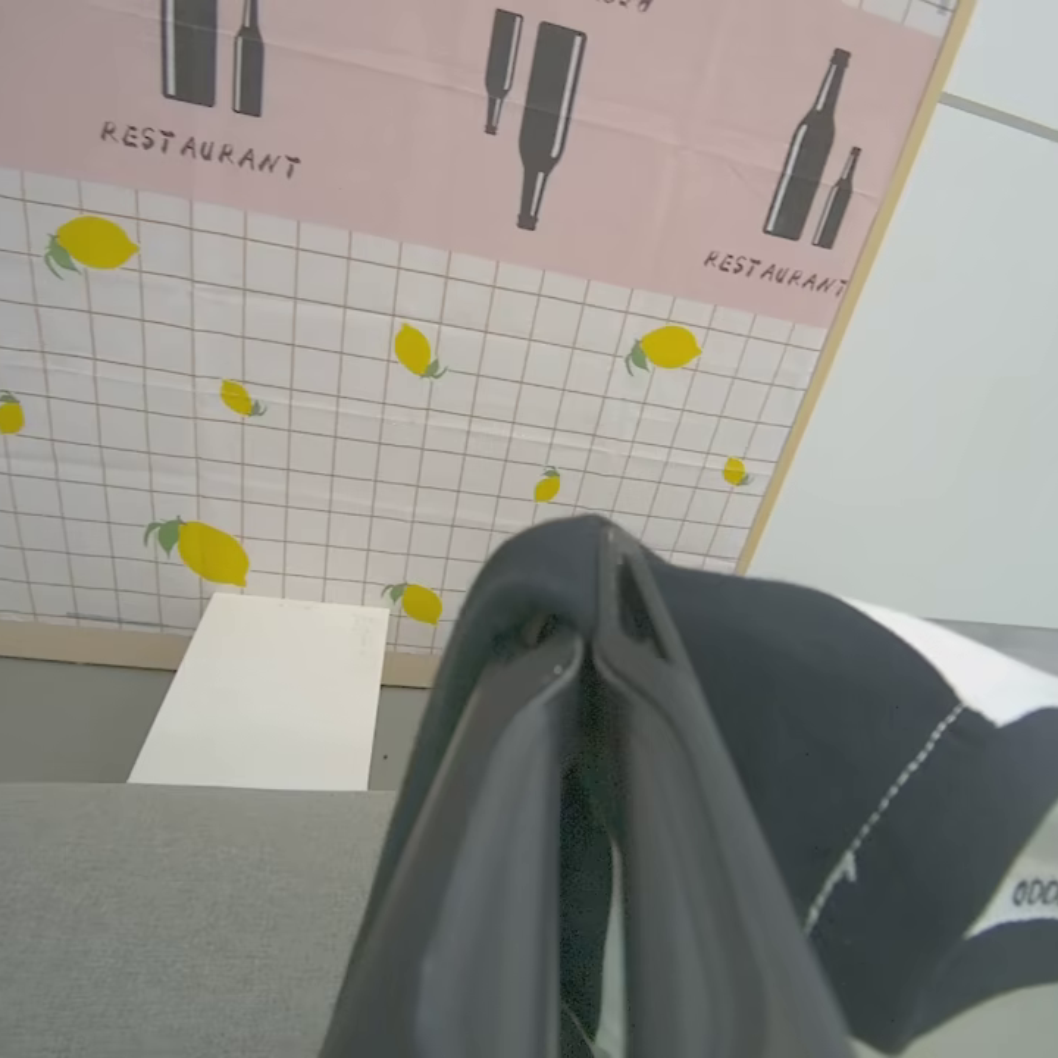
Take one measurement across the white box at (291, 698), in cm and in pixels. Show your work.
True span ≈ 21.8 cm
Edges: (169, 686), (376, 708)
Apparent span = √((376 − 169)² + (708 − 686)²) = 208 px
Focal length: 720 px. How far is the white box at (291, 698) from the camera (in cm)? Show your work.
Distance from the camera = focal length × true span / apparent span = 720 × 21.8 / 208 = 75.5 cm
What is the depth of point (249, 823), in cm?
41.6
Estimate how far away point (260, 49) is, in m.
0.606
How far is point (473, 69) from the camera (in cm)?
64.0
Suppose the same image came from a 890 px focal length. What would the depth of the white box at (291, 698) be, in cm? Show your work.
Distance from the camera = focal length × true span / apparent span = 890 × 21.8 / 208 = 93.3 cm
